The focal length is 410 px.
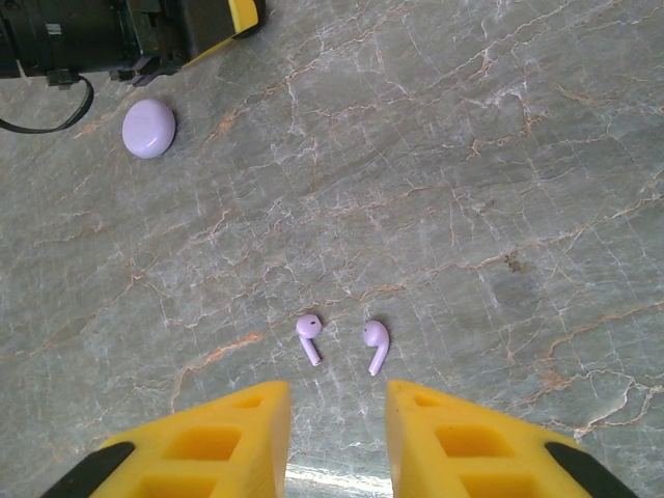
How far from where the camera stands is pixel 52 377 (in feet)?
1.221

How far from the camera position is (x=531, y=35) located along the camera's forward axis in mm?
238

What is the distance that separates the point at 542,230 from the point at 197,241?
244 millimetres

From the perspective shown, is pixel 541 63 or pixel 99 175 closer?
pixel 541 63

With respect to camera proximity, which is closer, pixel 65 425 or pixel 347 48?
pixel 347 48

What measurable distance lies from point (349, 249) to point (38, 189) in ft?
1.145

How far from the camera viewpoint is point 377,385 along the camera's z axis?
252 mm

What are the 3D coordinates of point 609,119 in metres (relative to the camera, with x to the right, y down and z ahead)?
(0.148, -0.068, 0.217)

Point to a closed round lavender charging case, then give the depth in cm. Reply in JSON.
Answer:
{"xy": [148, 128], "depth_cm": 32.8}

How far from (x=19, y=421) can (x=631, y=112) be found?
1.787ft

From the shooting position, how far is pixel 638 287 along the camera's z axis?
0.669 ft

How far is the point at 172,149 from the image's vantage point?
1.124 feet

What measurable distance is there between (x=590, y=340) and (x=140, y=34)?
303 millimetres

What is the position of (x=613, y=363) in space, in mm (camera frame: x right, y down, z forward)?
(141, 60, 205)

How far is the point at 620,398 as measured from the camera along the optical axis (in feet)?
0.662

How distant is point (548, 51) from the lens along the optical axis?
23.3cm

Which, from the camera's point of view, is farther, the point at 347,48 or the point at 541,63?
the point at 347,48

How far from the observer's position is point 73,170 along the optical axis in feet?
1.290
